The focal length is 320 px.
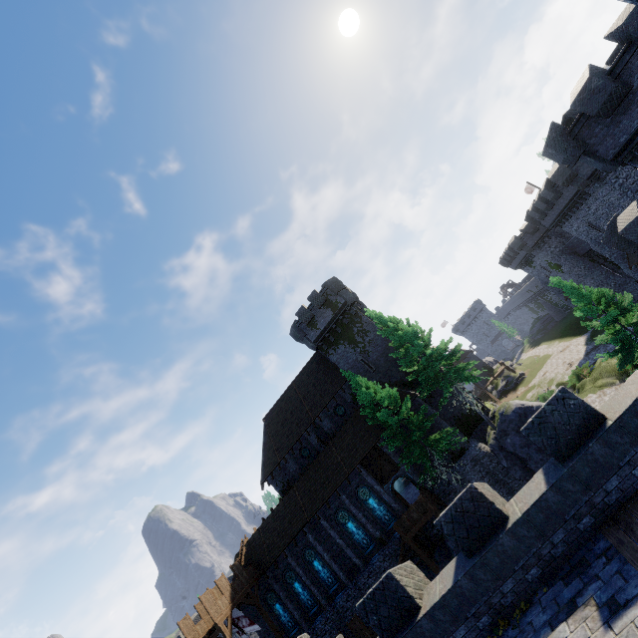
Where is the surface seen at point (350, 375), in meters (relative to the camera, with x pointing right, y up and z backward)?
(2.63, -4.71, -26.69)

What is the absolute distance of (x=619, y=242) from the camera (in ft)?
66.5

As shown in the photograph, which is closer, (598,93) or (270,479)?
(598,93)

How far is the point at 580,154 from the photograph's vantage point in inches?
666

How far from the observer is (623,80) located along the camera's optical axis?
47.5 ft

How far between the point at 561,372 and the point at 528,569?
161ft

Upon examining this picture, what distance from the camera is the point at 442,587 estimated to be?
738cm

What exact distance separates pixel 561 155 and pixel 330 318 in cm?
2237

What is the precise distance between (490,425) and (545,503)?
63.6ft

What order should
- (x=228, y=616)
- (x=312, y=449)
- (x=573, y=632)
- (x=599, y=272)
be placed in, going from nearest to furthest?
(x=573, y=632), (x=228, y=616), (x=312, y=449), (x=599, y=272)

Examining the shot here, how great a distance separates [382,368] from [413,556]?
1543cm

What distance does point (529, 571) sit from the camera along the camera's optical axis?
662cm

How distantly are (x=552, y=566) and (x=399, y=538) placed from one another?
24021 millimetres

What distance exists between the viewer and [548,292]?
219 feet

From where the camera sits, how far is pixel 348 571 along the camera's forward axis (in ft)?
92.2

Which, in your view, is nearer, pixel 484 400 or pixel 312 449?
pixel 312 449

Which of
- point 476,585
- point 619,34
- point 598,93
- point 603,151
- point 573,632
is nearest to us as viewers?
point 573,632

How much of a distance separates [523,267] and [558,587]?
60.8 m

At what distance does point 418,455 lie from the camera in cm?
2302

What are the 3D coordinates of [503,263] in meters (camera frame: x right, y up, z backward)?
(34.17, 10.22, -58.94)

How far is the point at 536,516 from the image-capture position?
6.69 meters

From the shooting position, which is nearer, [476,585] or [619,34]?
[476,585]

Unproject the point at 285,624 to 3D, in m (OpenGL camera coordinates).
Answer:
(-3.10, -28.33, -29.58)
